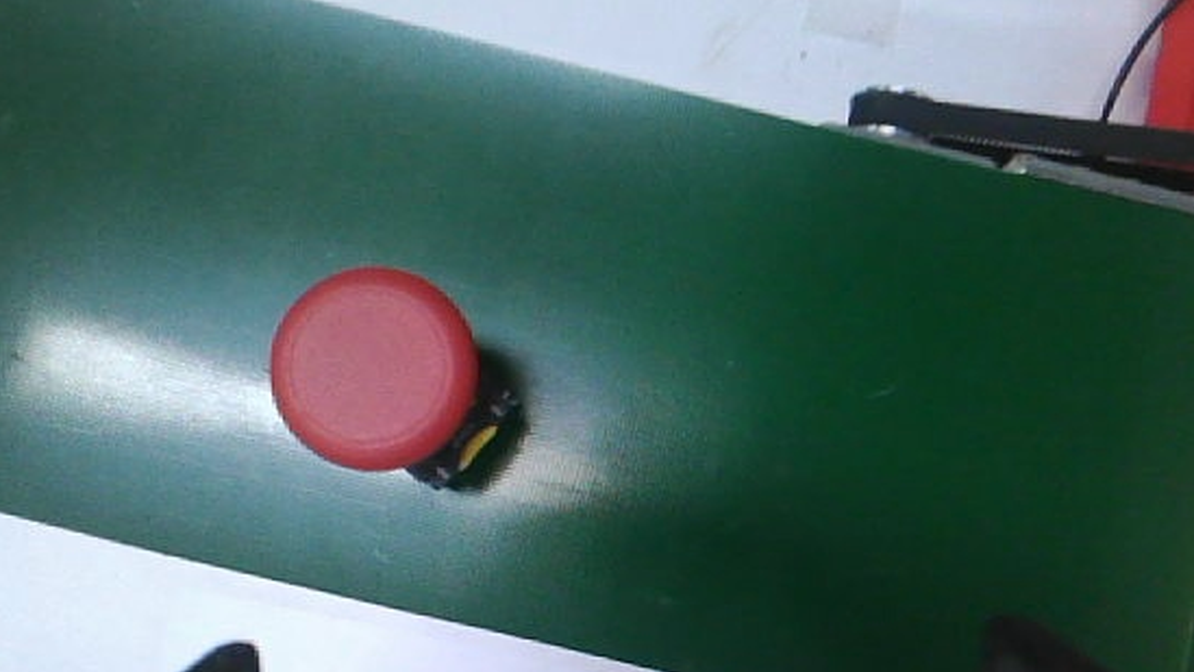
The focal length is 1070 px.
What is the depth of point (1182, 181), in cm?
29.0
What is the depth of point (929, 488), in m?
0.273
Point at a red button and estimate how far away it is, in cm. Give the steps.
Position in the image: (375, 362)
Opposite edges: (272, 368), (477, 368)
Apparent size = 477 - 272 = 205 px
True size ≈ 3.6 cm
Distance = focal length * true size / apparent size = 1070 * 3.6 / 205 = 18.8 cm
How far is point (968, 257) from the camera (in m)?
0.277
